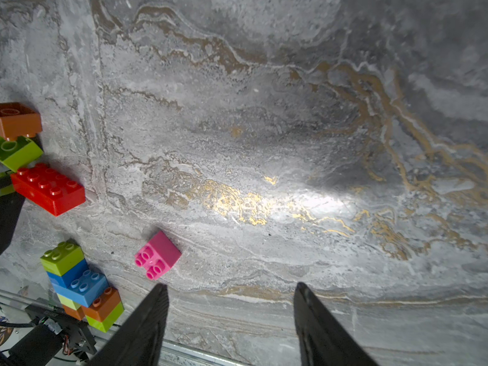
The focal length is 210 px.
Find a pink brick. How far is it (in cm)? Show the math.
Position in the image: (158, 256)
Edges: (144, 268), (172, 243)
Apparent size = √((172 − 144)² + (268 − 243)²) = 38 px
Actual size ≈ 3.6 cm
Depth = focal length × actual size ÷ apparent size = 210 × 3.6 ÷ 38 = 19.9 cm
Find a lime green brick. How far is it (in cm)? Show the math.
Position in the image: (60, 258)
Edges: (54, 248), (70, 268)
Apparent size = √((70 − 54)² + (268 − 248)²) = 26 px
Actual size ≈ 3.2 cm
Depth = focal length × actual size ÷ apparent size = 210 × 3.2 ÷ 26 = 25.8 cm
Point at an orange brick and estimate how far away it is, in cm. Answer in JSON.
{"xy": [103, 305], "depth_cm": 26.1}
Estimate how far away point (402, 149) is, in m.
0.110
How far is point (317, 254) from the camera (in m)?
0.150
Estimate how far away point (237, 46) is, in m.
0.121
